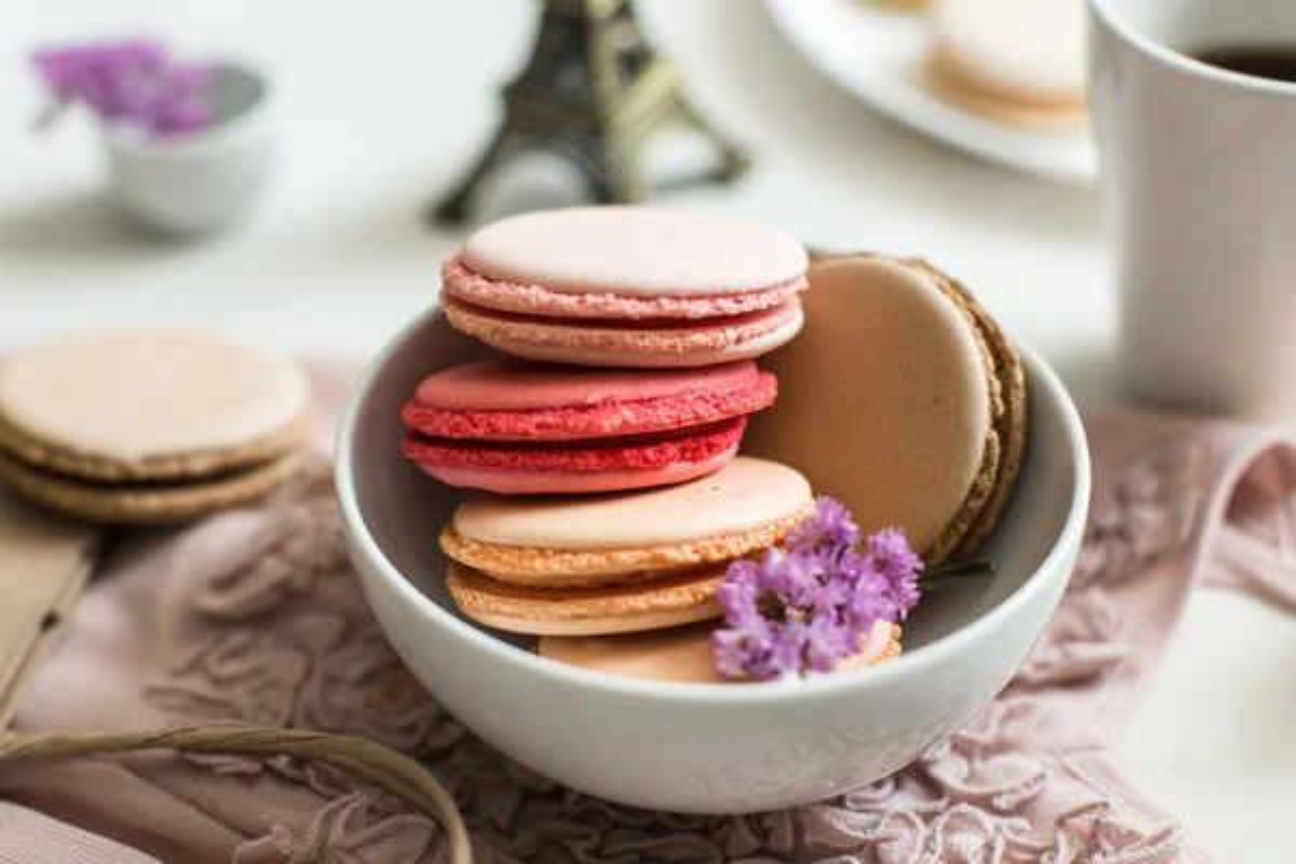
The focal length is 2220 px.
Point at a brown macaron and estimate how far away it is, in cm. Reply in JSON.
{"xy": [899, 402], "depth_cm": 32.7}
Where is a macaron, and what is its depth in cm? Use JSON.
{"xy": [579, 424], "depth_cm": 29.7}
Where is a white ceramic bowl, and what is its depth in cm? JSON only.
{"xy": [700, 718], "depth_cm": 27.4}
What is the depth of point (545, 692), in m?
0.279
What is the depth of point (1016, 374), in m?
0.323
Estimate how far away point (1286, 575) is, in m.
0.357
